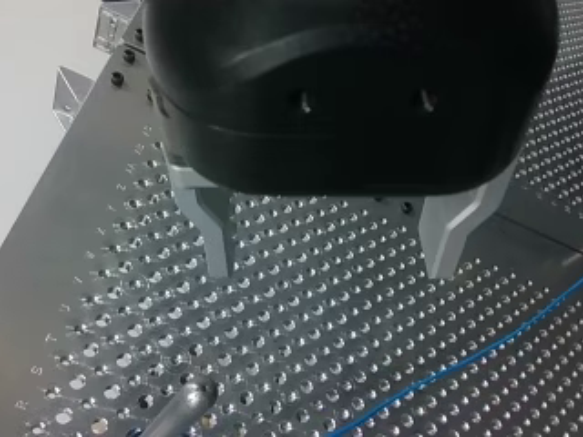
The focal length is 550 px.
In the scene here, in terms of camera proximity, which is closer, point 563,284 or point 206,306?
point 206,306

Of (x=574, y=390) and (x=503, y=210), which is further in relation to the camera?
(x=503, y=210)

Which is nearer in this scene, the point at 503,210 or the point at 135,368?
the point at 135,368

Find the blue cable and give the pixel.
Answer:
[489, 348]

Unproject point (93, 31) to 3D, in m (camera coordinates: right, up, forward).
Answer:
(-0.173, 0.163, 0.491)

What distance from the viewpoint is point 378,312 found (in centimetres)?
43.2

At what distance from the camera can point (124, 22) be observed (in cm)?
50.8

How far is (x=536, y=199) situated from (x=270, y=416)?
15.95 inches

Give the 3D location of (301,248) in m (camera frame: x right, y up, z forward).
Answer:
(0.008, -0.024, 0.434)

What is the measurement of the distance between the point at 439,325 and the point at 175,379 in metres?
0.227

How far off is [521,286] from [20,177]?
0.434m

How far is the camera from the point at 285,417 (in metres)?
0.355

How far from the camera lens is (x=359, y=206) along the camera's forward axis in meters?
0.485

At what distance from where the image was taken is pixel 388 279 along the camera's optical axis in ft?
1.491

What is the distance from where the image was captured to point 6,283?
32.9 cm

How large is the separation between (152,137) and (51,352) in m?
0.183

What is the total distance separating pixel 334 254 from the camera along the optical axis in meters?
0.445

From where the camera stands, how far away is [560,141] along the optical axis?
69.2cm
